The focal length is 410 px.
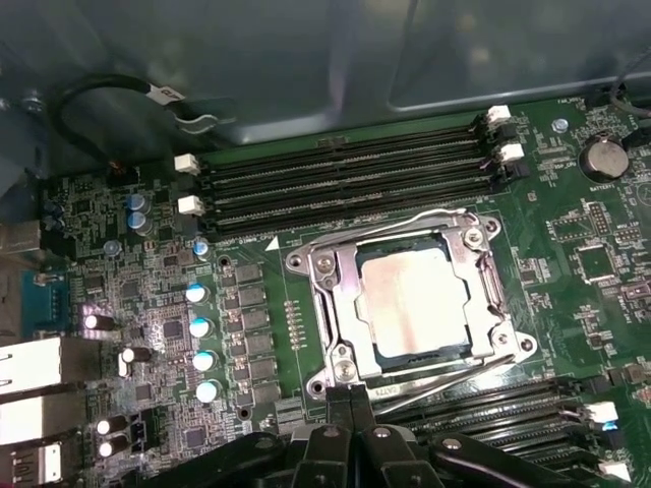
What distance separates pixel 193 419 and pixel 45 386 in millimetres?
56

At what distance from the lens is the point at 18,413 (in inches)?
5.52

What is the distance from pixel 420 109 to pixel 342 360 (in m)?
0.127

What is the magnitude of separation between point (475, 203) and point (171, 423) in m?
0.169

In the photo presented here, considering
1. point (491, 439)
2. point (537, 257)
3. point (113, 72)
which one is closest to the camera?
point (113, 72)

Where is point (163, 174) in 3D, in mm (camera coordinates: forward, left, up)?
(195, 78, 36)

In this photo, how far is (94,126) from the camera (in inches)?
6.47

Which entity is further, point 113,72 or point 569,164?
point 569,164

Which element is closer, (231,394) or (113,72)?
(113,72)

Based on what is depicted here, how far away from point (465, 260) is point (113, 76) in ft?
0.519

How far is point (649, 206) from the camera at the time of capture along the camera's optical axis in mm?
198

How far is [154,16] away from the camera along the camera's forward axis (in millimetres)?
126

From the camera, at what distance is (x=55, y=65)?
0.437 feet

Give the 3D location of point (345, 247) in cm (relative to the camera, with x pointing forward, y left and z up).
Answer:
(18.2, -1.0, 0.0)

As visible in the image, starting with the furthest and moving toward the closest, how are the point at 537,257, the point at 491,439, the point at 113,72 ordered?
the point at 537,257
the point at 491,439
the point at 113,72

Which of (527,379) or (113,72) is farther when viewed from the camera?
(527,379)

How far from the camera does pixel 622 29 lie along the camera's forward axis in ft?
0.564

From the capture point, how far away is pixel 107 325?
0.172 metres

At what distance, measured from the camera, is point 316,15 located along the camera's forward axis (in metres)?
0.136

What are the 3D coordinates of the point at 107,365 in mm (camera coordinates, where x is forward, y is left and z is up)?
(172, 93, -50)

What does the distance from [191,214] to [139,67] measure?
6.0 cm

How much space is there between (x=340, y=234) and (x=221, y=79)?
8.2 cm

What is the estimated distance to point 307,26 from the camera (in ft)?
0.460
